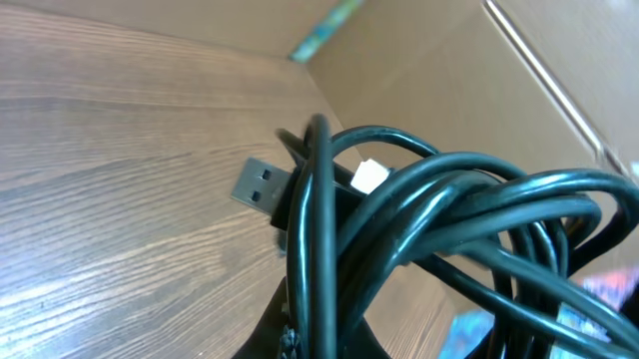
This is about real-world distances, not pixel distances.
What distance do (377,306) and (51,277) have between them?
1.650 ft

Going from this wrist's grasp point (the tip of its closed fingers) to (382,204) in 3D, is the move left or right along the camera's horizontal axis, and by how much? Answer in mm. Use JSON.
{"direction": "right", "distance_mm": 18}

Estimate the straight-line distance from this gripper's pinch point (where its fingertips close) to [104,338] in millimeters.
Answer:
328

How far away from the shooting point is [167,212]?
426 millimetres

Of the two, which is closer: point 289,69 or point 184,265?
point 184,265

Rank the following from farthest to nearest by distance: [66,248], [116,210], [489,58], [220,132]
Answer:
[489,58]
[220,132]
[116,210]
[66,248]

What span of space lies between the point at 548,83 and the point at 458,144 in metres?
0.204

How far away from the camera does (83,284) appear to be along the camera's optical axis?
326 mm

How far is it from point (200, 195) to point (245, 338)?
20.6 centimetres

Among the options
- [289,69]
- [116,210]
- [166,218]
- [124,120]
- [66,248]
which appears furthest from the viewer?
[289,69]

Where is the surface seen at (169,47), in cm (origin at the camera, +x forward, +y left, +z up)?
(59.2, 27.8, 24.4)

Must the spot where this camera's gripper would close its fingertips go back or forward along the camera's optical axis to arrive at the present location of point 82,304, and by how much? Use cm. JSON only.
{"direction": "forward", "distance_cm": 22.1}

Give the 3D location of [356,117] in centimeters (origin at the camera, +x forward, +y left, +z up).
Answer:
(88.4, -9.9, 17.1)

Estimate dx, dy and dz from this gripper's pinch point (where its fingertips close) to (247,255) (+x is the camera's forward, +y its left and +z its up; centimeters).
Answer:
(38.1, 10.7, -7.8)

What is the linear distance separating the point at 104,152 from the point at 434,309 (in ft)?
2.373

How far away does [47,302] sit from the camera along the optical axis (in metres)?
0.300

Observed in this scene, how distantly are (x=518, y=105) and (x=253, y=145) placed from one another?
0.548 metres

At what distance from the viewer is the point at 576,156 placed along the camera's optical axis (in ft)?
2.070

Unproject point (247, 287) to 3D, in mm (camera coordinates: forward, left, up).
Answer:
(449, 102, -150)

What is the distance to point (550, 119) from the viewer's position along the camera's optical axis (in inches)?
25.31

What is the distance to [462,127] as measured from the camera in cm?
73.5

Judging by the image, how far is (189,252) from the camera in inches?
16.47

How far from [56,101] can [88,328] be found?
27.9cm

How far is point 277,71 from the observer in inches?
32.25

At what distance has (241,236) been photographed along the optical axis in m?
0.486

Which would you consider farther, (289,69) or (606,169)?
(289,69)
